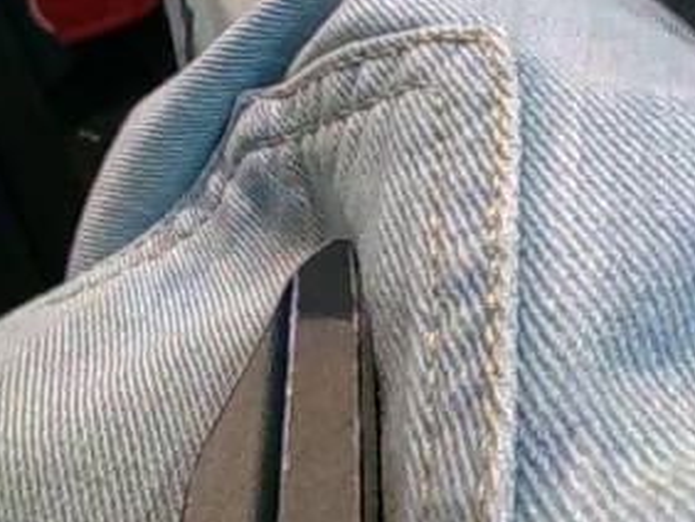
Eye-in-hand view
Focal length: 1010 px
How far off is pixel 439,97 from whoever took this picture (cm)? 9.2 cm
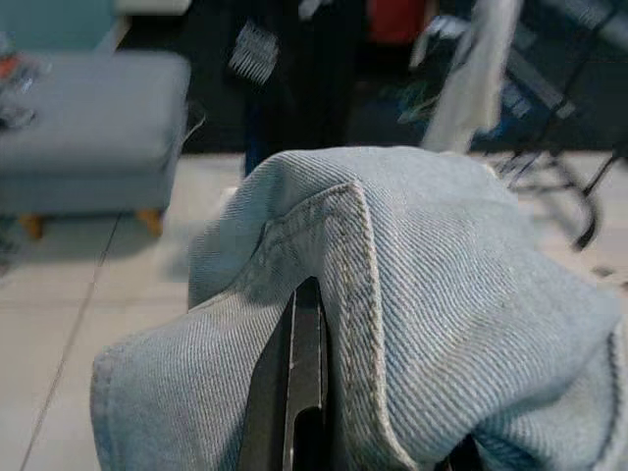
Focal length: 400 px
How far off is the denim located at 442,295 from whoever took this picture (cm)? 7.6 cm
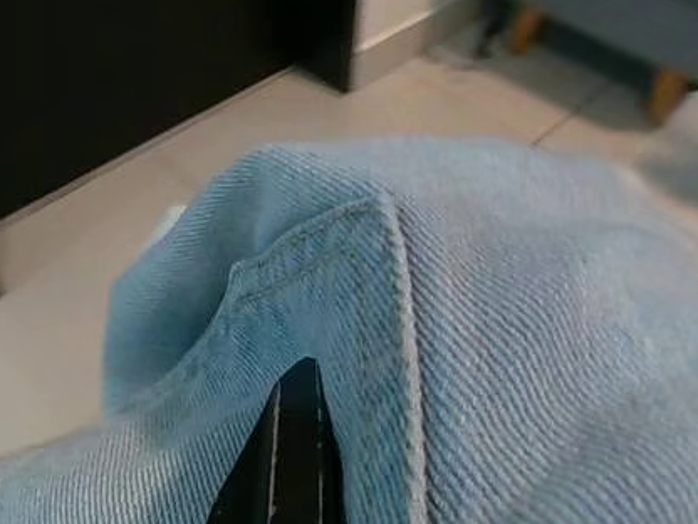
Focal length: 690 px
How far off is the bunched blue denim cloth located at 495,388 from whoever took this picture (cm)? 7.3 cm
